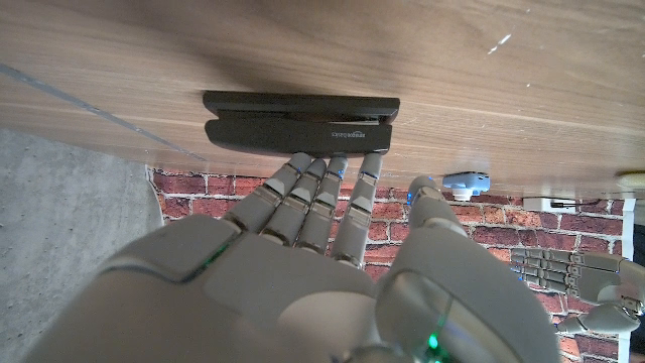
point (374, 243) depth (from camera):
819 mm
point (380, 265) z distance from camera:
801 mm
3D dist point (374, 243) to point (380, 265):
73 mm
